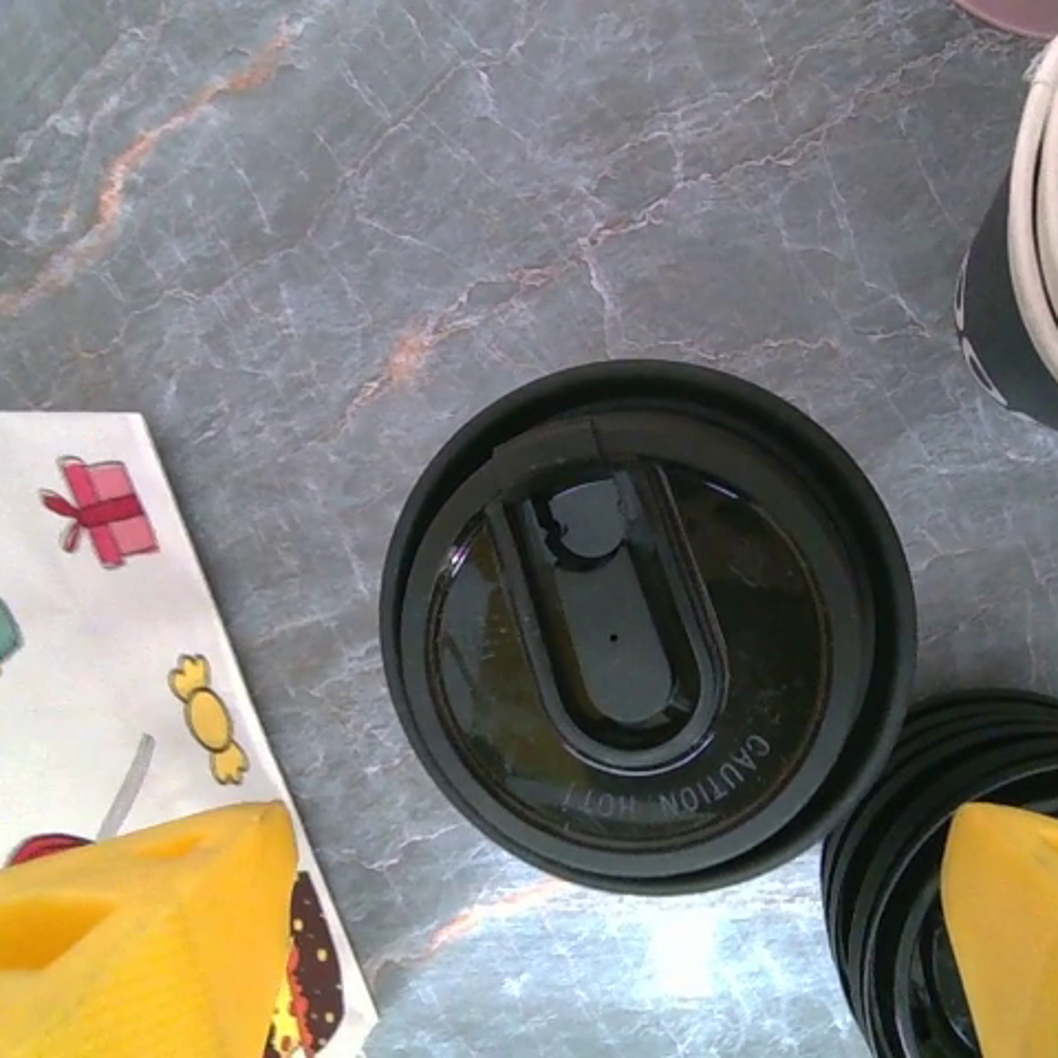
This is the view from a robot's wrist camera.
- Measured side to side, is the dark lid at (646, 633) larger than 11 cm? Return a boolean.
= False
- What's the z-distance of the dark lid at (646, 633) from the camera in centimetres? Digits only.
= 12.8
